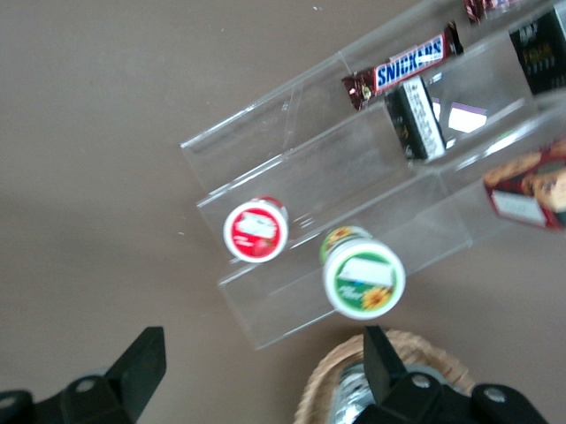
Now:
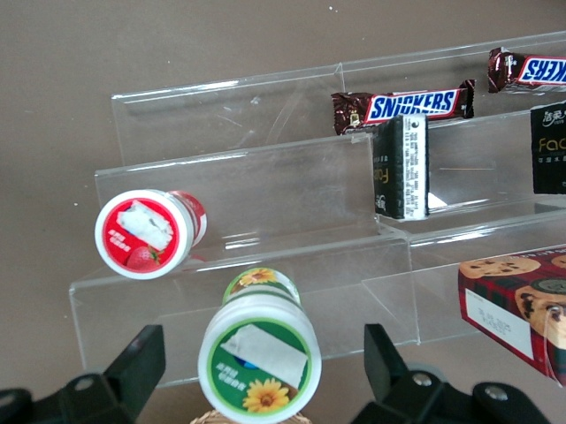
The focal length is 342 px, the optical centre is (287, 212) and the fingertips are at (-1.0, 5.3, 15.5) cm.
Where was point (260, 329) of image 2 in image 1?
[358, 259]
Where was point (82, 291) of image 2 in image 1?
[230, 282]
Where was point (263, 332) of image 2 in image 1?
[360, 260]
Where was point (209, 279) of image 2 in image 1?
[304, 249]
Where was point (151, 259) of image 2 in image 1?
[268, 245]
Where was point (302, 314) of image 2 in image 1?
[380, 243]
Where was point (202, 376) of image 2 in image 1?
[333, 297]
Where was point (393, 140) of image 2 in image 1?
[402, 104]
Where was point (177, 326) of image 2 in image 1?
[298, 285]
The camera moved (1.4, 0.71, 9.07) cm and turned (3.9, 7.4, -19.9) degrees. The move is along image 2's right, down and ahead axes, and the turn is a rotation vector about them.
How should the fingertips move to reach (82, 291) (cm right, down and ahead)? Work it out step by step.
In image 1: (230, 282)
Lens distortion: small
With the camera's turn undone = (230, 282) rotated by (-3.9, -7.4, 19.9) degrees = (157, 276)
Shift in x = 157 - 82 = 75 px
Pixels from centre = 157 - 287 = -130 px
Depth = (focal length * move right - pixels from centre * move ahead) / shift = (342 * 1.4 - (-130) * 9.07) / 75 = (478.8 - (-1179.1)) / 75 = 1657.9 / 75 = 22.1 cm
Right of the camera ≈ -13.4 cm
Down from the camera ≈ 5.2 cm
Offset = (right, down, depth) - fingertips = (-13.4, 5.2, 22.1) - (-1.0, 5.3, 15.5) = (-12.4, -0.1, 6.6) cm
Between the fingers? no
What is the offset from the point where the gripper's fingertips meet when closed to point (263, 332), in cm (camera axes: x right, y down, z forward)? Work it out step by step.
In image 1: (360, 260)
Lens distortion: small
With the camera's turn undone = (360, 260) rotated by (-3.9, -7.4, 19.9) degrees = (292, 297)
Shift in y = 297 - 332 = -35 px
Pixels from centre = 297 - 212 = 85 px
Depth = (focal length * move down - pixels from centre * move ahead) / shift = (342 * 0.71 - 85 * 9.07) / (-35) = (242.82 - 770.95) / (-35) = -528.13 / (-35) = 15.1 cm
Right of the camera = (x - centre x) * depth / focal length = (263 - 287) * 15.1 / 342 = -1.1 cm
Down from the camera = (y - centre y) * depth / focal length = (332 - 212) * 15.1 / 342 = 5.3 cm
Offset = (right, down, depth) - fingertips = (-1.1, 5.3, 15.1) - (-1.0, 5.3, 15.5) = (-0.1, 0.0, -0.4) cm
Between the fingers? yes
